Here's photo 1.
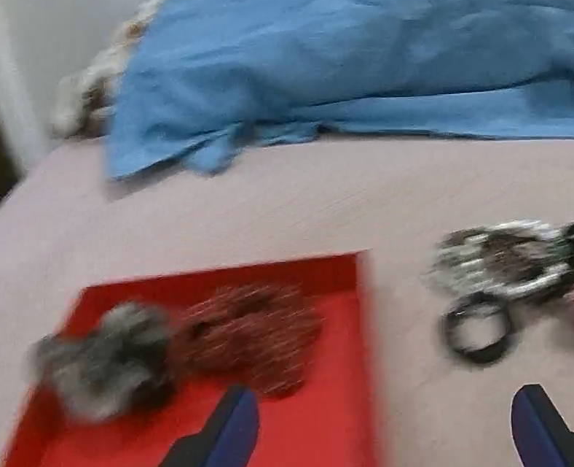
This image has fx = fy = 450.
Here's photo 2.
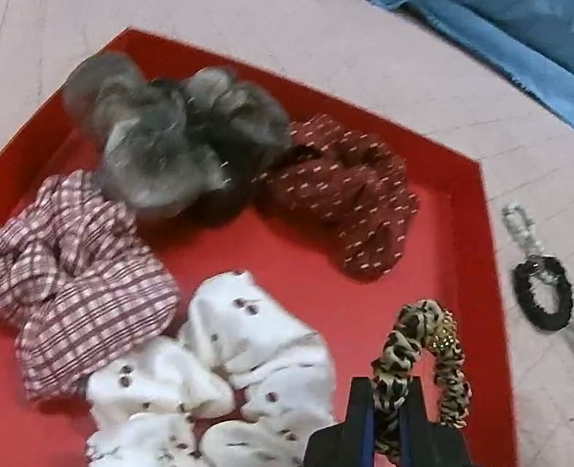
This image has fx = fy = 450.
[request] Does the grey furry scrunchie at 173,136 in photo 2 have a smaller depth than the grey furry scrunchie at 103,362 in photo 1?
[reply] Yes.
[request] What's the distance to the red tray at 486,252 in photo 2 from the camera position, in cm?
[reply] 21.7 centimeters.
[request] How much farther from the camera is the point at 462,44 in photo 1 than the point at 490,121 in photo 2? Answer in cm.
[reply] 12.3 centimeters.
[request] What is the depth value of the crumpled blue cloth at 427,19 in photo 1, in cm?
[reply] 49.5 centimeters.
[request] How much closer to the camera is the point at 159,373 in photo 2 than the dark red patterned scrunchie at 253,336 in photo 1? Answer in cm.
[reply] 13.0 centimeters.
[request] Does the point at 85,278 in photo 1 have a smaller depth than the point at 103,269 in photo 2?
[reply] No.
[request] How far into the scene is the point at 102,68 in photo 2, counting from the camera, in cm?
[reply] 16.3 centimeters.
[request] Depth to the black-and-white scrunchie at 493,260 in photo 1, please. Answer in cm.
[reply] 29.2 centimeters.
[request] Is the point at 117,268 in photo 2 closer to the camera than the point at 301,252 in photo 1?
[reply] Yes.
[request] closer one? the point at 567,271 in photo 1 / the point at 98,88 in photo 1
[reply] The point at 567,271 in photo 1.
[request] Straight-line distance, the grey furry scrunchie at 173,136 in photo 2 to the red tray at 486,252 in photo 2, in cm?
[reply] 16.3 centimeters.
